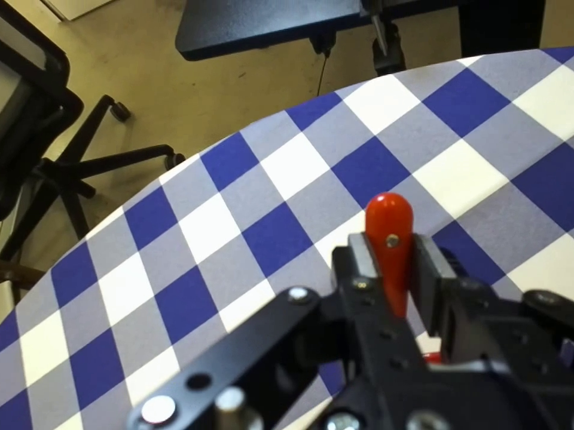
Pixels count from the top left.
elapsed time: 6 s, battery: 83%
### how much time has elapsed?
6 s

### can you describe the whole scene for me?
a black gripper with metal screws is holding a rounded red object above a blue, white and grayish checkered tablecloth. past the table there's a tan floor, with the base of a black office chair on the left. a dark flat surface is at the top of the view.

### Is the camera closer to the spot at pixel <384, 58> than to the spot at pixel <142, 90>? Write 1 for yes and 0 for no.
1

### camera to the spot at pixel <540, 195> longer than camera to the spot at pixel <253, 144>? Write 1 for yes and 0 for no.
0

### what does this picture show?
a black robot gripper holding a rounded red object over a table with a blue and white checkered cloth.

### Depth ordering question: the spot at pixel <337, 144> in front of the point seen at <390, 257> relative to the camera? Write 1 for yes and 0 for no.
0

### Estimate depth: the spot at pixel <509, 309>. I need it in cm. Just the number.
11.8

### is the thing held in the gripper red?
yes, it's red

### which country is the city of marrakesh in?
marrakesh is in morocco.

